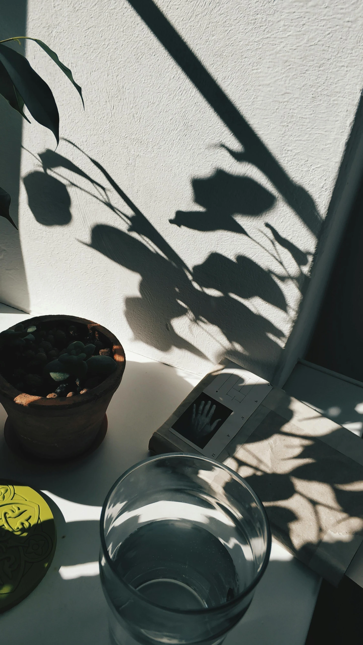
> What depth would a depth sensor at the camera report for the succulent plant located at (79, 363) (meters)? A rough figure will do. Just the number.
0.38
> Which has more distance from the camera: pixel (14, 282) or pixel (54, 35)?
pixel (14, 282)
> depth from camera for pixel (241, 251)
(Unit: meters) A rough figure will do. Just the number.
0.42
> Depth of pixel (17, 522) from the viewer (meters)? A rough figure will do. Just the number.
0.37
